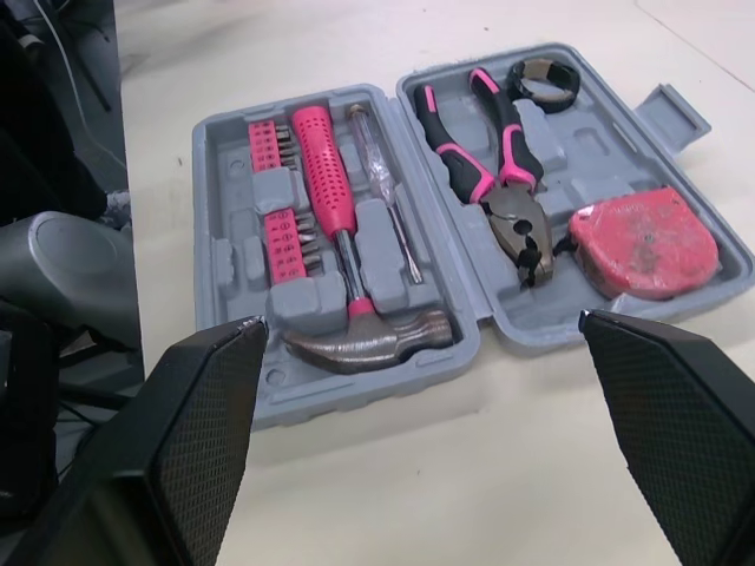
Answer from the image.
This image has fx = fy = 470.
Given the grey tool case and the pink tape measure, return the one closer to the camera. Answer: pink tape measure
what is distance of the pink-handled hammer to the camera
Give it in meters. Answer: 0.238
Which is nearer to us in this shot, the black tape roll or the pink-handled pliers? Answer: pink-handled pliers
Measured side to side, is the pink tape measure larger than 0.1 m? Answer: No
